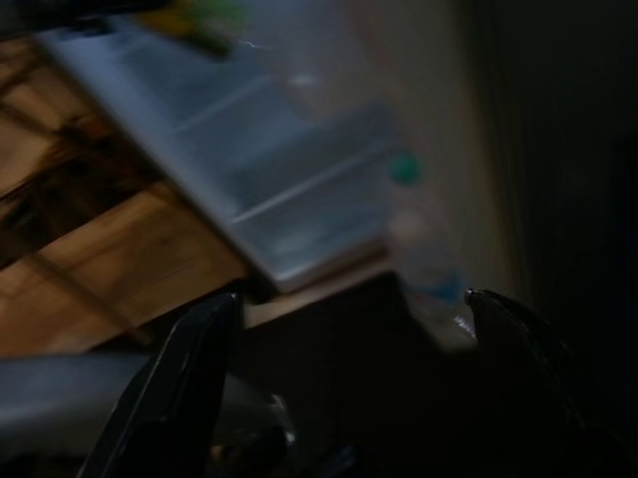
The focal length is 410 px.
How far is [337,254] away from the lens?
3.296ft

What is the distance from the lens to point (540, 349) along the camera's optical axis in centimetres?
7.9

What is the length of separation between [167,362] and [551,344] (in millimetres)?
75

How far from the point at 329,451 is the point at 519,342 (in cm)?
80.2

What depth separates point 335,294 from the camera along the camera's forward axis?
3.263 feet

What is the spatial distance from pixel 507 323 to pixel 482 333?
12mm

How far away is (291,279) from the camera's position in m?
1.041

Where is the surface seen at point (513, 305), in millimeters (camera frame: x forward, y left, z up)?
(93, -45, -16)

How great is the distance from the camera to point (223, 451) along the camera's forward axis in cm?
54.8

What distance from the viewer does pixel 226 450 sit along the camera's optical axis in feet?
1.801

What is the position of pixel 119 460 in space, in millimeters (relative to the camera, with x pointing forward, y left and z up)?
(63, 31, -36)

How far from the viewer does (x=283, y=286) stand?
3.458 feet

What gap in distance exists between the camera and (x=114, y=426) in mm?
66

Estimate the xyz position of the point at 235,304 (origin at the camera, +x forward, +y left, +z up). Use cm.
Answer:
(10.8, 2.2, -1.9)

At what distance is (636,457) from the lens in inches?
2.42
